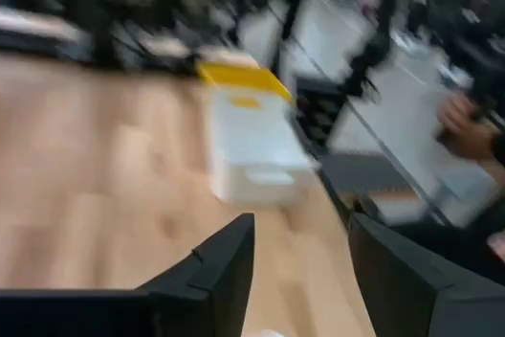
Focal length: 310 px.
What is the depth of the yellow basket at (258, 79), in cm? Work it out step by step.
Real span ≈ 17.8 cm
Edges: (198, 68), (285, 87)
Span in pixels = √((285 - 198)² + (87 - 68)²) = 89 px
Distance from the camera = focal length × real span / span in pixels = 310 × 17.8 / 89 = 62.0 cm
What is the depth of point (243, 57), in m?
0.85
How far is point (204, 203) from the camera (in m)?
0.44
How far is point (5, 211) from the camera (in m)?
0.34
